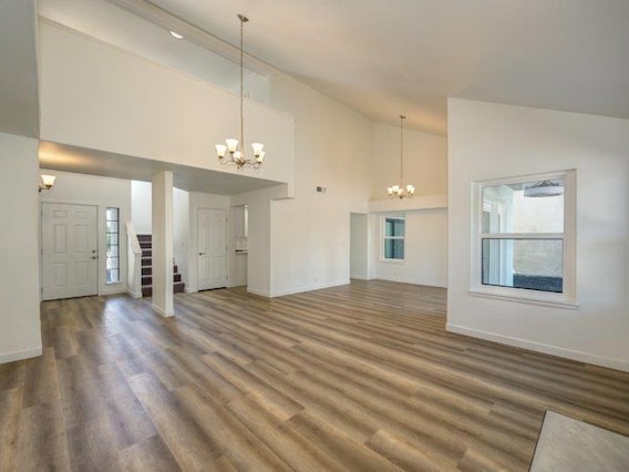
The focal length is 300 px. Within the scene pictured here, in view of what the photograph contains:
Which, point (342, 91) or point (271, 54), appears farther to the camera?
point (342, 91)

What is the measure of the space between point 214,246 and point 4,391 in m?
5.23

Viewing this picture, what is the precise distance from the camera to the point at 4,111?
8.58 ft

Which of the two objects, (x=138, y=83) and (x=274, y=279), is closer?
(x=138, y=83)

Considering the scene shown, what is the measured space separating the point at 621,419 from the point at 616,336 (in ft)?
3.86

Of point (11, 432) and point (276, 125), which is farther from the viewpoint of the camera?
point (276, 125)

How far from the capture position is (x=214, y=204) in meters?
7.73

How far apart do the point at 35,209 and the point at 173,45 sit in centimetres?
422

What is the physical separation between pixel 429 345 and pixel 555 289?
1569mm

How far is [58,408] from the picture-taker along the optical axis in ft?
7.82

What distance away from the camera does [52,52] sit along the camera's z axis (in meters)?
3.48

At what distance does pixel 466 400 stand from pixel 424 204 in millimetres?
6105

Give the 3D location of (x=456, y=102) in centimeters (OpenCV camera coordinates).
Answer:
(198, -186, 422)

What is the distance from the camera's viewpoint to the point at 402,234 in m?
8.98

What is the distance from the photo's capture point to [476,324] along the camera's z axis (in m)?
4.06

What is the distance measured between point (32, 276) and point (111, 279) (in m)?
4.01

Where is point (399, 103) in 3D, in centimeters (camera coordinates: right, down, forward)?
(168, -262, 599)

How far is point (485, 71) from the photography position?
3191mm

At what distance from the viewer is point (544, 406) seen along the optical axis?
2.46m

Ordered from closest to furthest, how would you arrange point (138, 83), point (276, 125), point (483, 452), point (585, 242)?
point (483, 452)
point (585, 242)
point (138, 83)
point (276, 125)

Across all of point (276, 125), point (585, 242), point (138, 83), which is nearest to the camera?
point (585, 242)

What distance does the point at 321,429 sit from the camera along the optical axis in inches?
84.0

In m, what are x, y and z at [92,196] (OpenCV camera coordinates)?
(-5.06, -0.89, 6.79)
